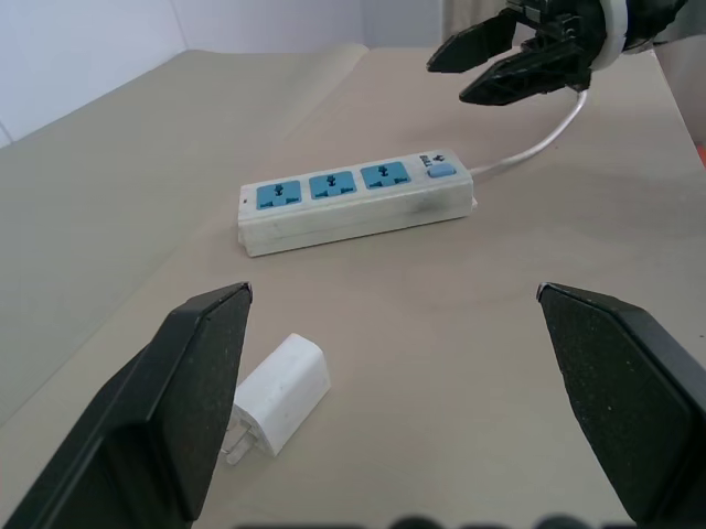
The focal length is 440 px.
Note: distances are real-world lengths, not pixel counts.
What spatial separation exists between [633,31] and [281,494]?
35.1 centimetres

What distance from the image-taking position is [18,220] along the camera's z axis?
40.0 cm

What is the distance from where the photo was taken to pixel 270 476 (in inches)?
7.84

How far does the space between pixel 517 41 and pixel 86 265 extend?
0.391 metres

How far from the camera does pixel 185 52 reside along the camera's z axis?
2.713ft

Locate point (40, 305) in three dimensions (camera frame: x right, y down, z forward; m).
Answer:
(-0.226, 0.026, 0.306)

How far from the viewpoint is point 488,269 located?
11.39 inches

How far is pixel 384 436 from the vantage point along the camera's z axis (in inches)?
8.20

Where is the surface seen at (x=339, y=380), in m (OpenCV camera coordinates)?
(-0.007, 0.061, 0.235)

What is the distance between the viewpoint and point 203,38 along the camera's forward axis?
0.853m

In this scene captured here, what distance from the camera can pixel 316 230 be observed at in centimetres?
32.4

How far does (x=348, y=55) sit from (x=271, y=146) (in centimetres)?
33.8

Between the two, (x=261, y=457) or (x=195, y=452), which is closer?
(x=195, y=452)

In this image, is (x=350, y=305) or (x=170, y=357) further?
(x=350, y=305)

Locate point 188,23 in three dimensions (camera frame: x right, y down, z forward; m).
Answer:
(-0.316, -0.474, 0.812)

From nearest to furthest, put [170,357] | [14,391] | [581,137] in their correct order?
[170,357] < [14,391] < [581,137]

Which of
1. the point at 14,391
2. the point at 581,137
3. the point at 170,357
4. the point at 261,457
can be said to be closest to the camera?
the point at 170,357

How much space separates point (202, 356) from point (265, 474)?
0.502 ft

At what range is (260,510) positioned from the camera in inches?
7.40

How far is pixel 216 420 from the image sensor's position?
79 mm

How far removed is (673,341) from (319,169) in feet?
1.221

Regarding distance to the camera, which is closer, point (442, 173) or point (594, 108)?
point (442, 173)
